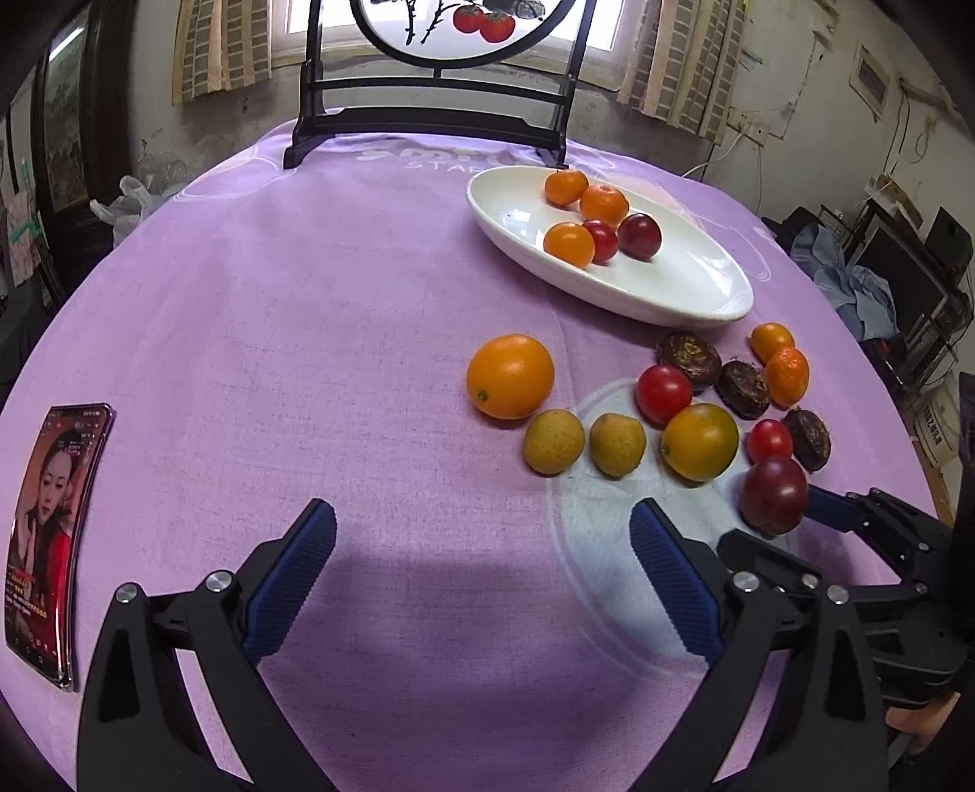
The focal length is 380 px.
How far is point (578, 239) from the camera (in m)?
0.223
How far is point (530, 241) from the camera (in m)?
0.273
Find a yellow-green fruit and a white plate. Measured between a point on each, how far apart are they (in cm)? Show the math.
Yellow-green fruit: pixel (553, 443), depth ≈ 14.7 cm
White plate: pixel (692, 284), depth ≈ 28.0 cm
Difference in the image plane ≈ 19.6 cm
Depth difference = 28.0 − 14.7 = 13.3 cm
Total distance = √(difference in the image plane² + depth difference²) = √(19.6² + 13.3²) = 23.7 cm
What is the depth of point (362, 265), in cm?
22.9
